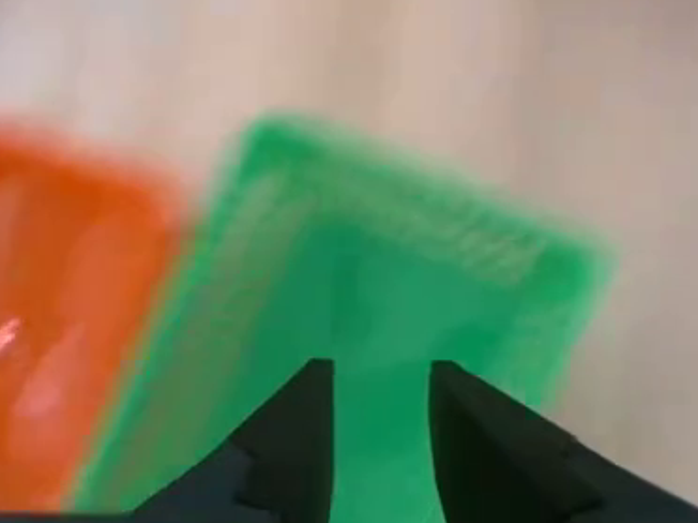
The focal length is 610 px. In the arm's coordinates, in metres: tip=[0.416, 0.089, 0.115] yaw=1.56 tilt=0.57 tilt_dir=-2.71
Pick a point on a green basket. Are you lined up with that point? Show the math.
Green basket: at (368, 312)
Where the gripper would land: (445, 390)
Offset right in the picture: about -0.027 m
Offset up in the picture: about 0.029 m
Picture right, in the arm's axes = (cos(yaw), sin(yaw)) = (cos(1.56), sin(1.56)) = (0.011, 1.000)
Picture up, in the arm's axes = (-sin(yaw), cos(yaw)) = (-1.000, 0.011)
Move = offset right * picture right + offset up * picture up = -0.027 * (0.011, 1.000) + 0.029 * (-1.000, 0.011) = (-0.029, -0.027) m
Target = tip + move = (0.416, 0.089) + (-0.029, -0.027) = (0.387, 0.062) m
Distance to move = sqrt((-0.029)^2 + (-0.027)^2) = 0.040 m
Lined up (within 0.02 m)? 0.040 >= 0.02, so no
